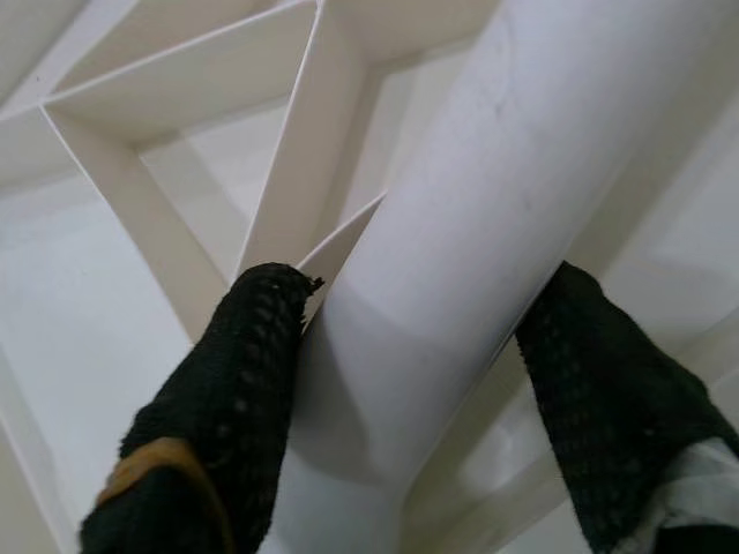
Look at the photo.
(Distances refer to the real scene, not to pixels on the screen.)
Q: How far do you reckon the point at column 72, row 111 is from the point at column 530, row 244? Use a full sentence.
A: The 3D distance between the point at column 72, row 111 and the point at column 530, row 244 comes to 15.4 cm.
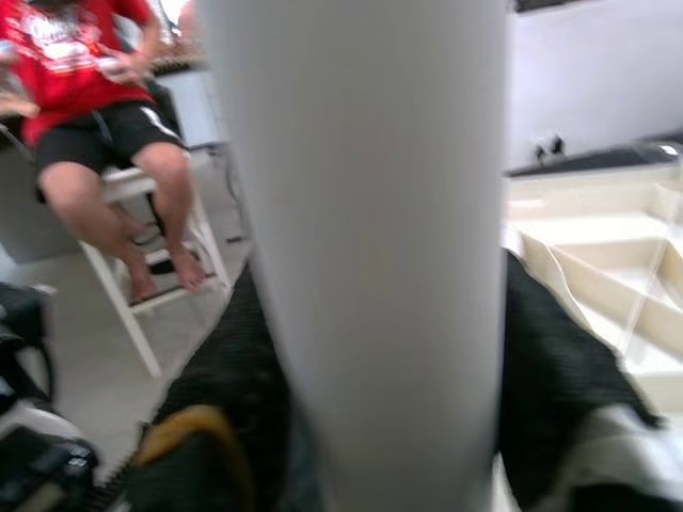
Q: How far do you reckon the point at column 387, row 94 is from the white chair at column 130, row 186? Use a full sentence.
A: The 3D distance between the point at column 387, row 94 and the white chair at column 130, row 186 comes to 118.9 cm.
